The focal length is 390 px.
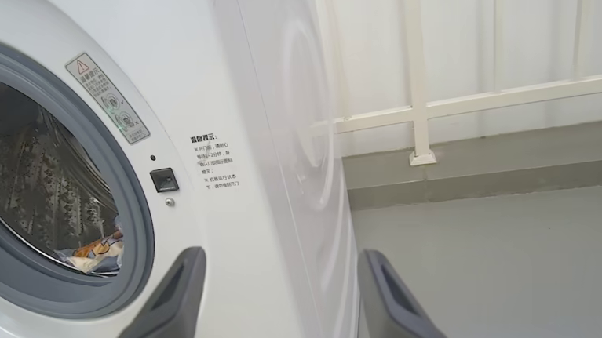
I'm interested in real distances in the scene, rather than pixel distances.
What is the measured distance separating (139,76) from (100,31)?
0.04m

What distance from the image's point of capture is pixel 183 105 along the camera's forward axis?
0.28 m

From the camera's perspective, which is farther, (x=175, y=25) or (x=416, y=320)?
(x=175, y=25)

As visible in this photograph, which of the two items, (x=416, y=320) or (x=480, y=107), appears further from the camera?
(x=480, y=107)

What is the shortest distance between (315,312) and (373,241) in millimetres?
569

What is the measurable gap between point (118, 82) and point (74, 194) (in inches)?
17.11

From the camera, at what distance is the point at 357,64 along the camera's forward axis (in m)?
1.04

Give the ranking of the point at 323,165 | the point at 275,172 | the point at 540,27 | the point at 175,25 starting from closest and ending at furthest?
the point at 175,25 < the point at 275,172 < the point at 323,165 < the point at 540,27

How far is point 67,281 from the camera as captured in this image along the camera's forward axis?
0.47 meters

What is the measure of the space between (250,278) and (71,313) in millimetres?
266

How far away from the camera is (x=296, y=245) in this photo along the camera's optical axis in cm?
36.3

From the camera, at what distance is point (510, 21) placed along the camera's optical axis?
97.2 cm

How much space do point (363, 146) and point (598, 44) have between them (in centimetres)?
60.1

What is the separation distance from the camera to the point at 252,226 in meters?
0.31

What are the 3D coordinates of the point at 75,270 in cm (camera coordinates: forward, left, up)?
(49.1, 30.7, -13.8)

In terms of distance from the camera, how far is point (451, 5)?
97.4 centimetres

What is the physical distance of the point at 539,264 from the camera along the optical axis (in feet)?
2.50

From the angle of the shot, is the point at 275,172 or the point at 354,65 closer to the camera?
the point at 275,172

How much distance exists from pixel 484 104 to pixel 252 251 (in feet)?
2.84

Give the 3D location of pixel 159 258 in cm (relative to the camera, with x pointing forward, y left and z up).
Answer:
(37.3, 14.2, -9.0)

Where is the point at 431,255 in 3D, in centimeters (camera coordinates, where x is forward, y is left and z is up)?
(85.6, -28.5, -19.1)

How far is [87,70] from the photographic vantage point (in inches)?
11.68

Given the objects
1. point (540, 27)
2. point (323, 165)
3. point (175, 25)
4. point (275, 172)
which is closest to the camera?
point (175, 25)
